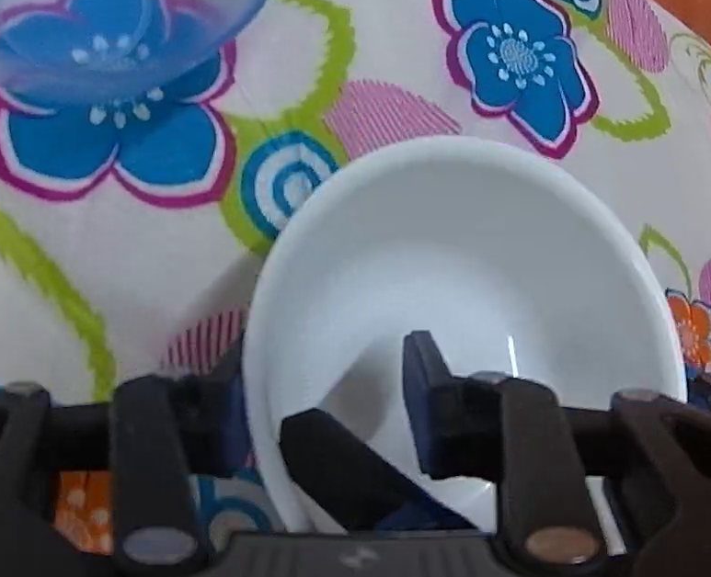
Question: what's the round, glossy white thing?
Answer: it's a white bowl.

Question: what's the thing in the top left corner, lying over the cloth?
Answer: it's a see-through blue object with a curved edge, maybe a bowl or dish.

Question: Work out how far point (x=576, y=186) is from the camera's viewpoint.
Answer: 6.4 inches from the camera.

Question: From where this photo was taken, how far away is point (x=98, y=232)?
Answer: I'd estimate 6.7 inches.

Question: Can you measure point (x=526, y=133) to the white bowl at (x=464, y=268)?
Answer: About 3.6 inches.

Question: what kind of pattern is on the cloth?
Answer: colourful flowers and leaves

